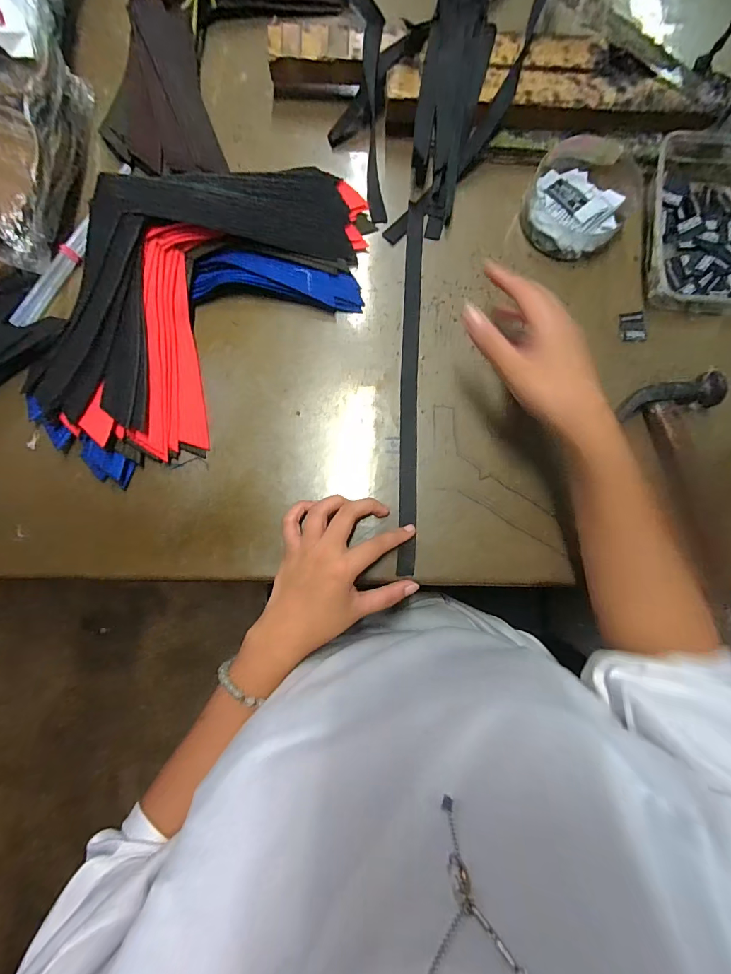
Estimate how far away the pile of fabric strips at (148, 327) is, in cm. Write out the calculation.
Edge pixels: (27, 391), (366, 202)
True span ≈ 35.1 cm
Span in the image = √((366 − 27)² + (391 − 202)²) = 388 px
Focal length ≈ 390 px
Depth = focal length × true span / span in the image = 390 × 35.1 / 388 = 35.3 cm
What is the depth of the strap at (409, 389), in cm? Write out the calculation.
Edge pixels: (414, 202), (405, 576)
True span ≈ 36.2 cm
Span in the image = √((414 − 405)² + (576 − 202)²) = 374 px
Depth = focal length × true span / span in the image = 390 × 36.2 / 374 = 37.7 cm
